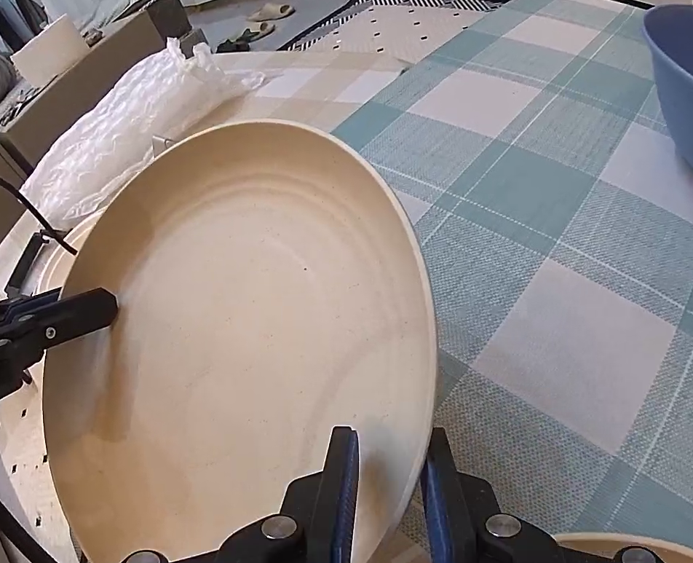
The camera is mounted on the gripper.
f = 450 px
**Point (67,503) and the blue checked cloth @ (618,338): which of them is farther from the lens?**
It would be the blue checked cloth @ (618,338).

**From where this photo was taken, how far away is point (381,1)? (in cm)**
Roughly 200.7 centimetres from the viewpoint.

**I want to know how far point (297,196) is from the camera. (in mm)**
The camera is 159 millimetres from point (297,196).

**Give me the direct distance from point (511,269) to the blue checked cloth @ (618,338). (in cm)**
Just about 6.5 centimetres.

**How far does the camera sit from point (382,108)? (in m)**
About 0.332 metres from the camera.

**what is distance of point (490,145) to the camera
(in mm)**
It's about 275 millimetres away.

